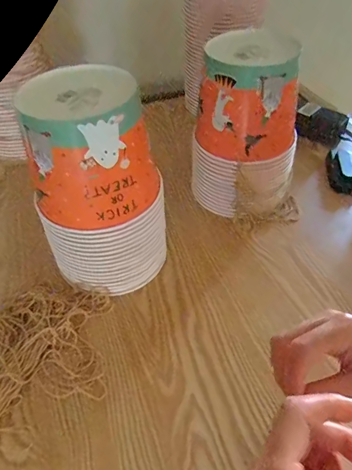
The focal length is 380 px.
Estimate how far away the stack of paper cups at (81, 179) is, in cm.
47.0
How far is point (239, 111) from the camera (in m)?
0.523
